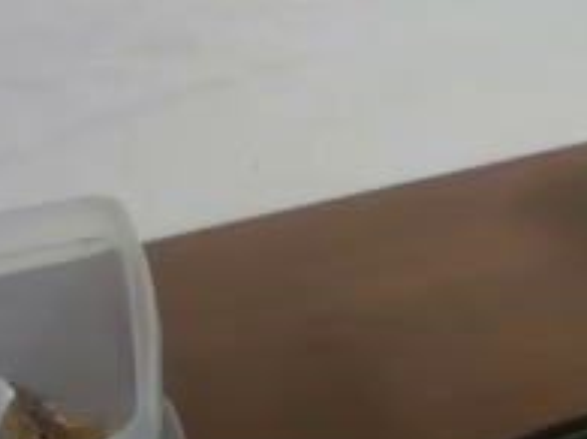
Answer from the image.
camera range to the spot at pixel 182,19: 23.6 inches.
range to the spot at pixel 70,332: 16.8 inches.
the spot at pixel 459,416 distance from lens: 16.5 inches.
